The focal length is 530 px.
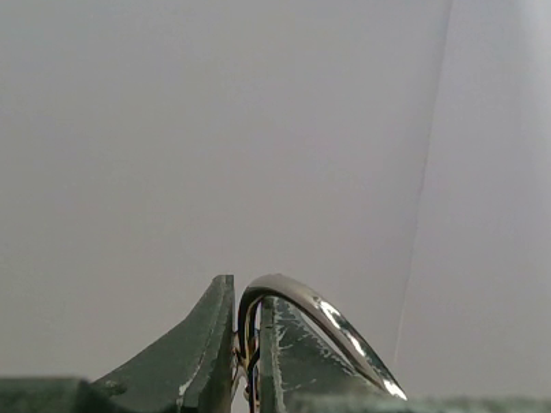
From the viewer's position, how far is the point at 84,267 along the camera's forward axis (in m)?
0.627

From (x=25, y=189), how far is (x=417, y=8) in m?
0.665

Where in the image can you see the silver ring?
(317, 309)

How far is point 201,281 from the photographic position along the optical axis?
71.8cm

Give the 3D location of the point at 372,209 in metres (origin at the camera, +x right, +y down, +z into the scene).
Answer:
(0.161, 0.005, 0.883)

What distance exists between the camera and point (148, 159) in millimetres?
651

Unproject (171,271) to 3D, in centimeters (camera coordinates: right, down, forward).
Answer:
(-13.5, 8.4, 69.2)

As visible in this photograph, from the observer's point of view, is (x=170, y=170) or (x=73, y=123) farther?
(x=170, y=170)

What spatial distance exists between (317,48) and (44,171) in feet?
1.357

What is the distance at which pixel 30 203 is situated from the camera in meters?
0.583

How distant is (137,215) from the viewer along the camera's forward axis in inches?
25.74

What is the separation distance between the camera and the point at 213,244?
0.721 meters

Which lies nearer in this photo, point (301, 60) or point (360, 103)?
point (301, 60)

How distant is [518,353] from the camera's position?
776 millimetres

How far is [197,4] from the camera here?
25.89 inches

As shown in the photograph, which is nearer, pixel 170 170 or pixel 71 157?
pixel 71 157

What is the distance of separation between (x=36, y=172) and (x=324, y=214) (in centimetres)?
41.9

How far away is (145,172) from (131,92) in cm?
9.8
